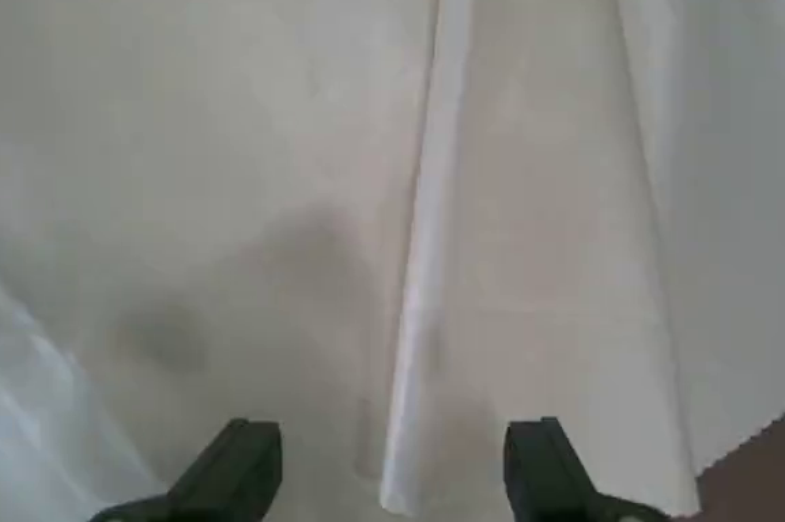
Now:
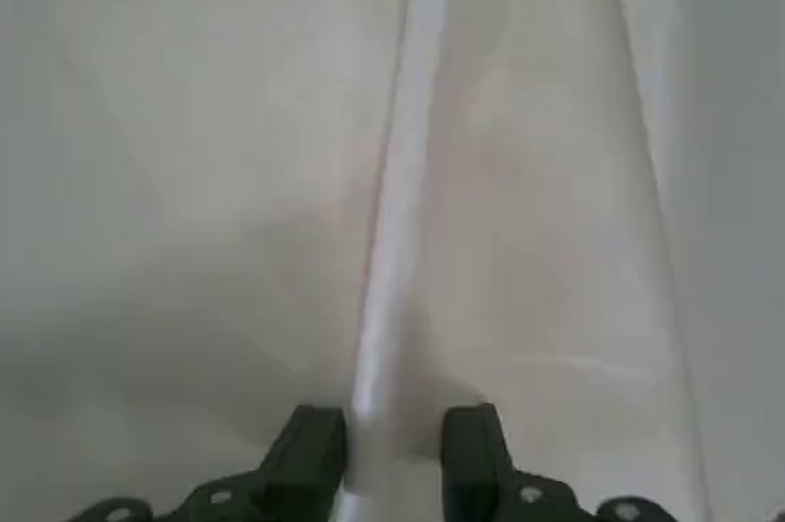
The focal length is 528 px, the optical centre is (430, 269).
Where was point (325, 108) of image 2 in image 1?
[366, 118]
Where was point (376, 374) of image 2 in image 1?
[415, 342]
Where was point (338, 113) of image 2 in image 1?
[377, 123]
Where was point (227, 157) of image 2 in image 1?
[286, 164]
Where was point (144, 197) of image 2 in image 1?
[220, 202]
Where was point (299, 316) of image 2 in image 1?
[351, 296]
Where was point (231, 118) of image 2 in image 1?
[288, 131]
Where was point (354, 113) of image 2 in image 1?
[390, 122]
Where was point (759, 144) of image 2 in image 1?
[742, 133]
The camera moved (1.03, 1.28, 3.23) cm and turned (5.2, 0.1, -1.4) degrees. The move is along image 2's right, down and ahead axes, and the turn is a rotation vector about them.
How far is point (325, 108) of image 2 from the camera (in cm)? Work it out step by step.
Match in image 1: (366, 118)
Lens distortion: small
Corrected for the turn = (366, 118) rotated by (-5.2, -0.1, 1.4) degrees = (370, 167)
Shift in y = 167 - 108 = 59 px
Pixels from centre = 167 - 269 = -102 px
Depth = (focal length * move down - pixels from centre * move ahead) / shift = (528 * 1.28 - (-102) * 3.23) / 59 = (675.84 - (-329.46)) / 59 = 1005.3 / 59 = 17.0 cm
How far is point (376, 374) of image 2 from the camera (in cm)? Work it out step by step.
Match in image 1: (415, 342)
Lens distortion: small
Corrected for the turn = (415, 342) rotated by (-5.2, -0.1, 1.4) degrees = (411, 391)
Shift in x = 411 - 376 = 35 px
Pixels from centre = 411 - 430 = -19 px
Depth = (focal length * move right - pixels from centre * move ahead) / shift = (528 * 1.03 - (-19) * 3.23) / 35 = (543.84 - (-61.37)) / 35 = 605.21 / 35 = 17.3 cm
